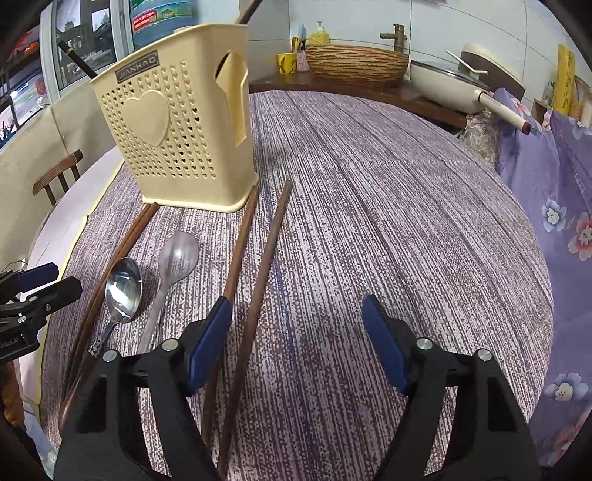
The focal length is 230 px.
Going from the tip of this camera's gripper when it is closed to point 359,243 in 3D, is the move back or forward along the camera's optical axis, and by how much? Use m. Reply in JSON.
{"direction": "forward", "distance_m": 0.037}

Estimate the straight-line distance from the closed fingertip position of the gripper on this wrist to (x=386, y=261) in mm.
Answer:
72

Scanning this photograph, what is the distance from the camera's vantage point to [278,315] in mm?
132

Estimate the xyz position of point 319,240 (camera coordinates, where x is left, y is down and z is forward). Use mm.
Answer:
(-17, 1, 170)

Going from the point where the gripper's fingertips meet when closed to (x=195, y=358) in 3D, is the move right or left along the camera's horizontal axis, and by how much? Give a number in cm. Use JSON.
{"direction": "left", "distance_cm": 3.7}

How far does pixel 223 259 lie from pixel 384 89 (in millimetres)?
734

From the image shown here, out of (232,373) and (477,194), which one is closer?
(232,373)

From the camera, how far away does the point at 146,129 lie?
0.455 ft

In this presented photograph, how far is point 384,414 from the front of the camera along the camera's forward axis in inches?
3.44

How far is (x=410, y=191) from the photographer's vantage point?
210mm

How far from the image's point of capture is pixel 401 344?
0.072m

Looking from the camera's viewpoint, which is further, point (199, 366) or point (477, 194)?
point (477, 194)

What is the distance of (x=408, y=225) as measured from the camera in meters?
0.178

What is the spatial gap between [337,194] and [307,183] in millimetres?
33

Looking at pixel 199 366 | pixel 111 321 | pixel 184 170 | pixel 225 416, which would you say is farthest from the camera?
pixel 184 170

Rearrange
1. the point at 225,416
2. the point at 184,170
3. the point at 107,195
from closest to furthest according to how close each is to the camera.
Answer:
1. the point at 225,416
2. the point at 184,170
3. the point at 107,195

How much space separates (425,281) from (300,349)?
97mm

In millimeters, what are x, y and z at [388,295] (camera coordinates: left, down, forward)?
(-60, 36, 137)

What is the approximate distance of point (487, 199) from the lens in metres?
0.203

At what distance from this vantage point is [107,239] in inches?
7.09

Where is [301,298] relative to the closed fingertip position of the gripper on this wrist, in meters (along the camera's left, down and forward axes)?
(-0.002, 0.000, 0.010)

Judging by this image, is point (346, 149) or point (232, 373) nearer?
point (232, 373)

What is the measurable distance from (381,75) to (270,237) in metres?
0.708

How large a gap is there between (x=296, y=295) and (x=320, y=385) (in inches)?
2.30

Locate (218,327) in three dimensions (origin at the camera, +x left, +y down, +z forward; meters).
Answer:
(0.036, 0.040, 0.094)

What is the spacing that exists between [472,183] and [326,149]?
200 millimetres

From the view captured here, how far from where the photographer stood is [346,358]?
0.112 metres
